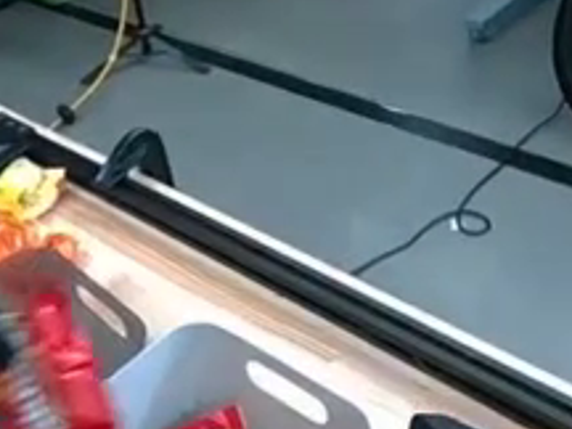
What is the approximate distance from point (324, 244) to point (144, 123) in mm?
784

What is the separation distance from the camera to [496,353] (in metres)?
0.56

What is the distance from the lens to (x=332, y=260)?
6.442ft

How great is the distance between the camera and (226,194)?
2202 millimetres

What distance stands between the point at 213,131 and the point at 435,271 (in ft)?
2.71

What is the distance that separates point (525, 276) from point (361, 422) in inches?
59.45

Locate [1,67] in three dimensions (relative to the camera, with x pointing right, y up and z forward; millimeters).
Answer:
(-969, 504, 2877)

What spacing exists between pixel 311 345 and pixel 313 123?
6.146 ft

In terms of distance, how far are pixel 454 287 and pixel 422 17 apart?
4.053 ft

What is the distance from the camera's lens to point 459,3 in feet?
9.46

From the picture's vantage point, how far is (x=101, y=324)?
0.55 meters

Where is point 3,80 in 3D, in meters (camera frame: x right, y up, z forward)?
(-0.936, 0.447, 2.802)

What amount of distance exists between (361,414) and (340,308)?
0.16 metres

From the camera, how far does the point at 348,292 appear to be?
604 mm

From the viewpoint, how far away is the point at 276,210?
213.4cm

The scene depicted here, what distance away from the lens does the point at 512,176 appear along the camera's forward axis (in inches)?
85.01

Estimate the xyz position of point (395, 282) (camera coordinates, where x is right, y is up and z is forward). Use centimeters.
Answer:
(22.3, -14.7, 189.0)

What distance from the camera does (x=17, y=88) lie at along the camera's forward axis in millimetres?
2738
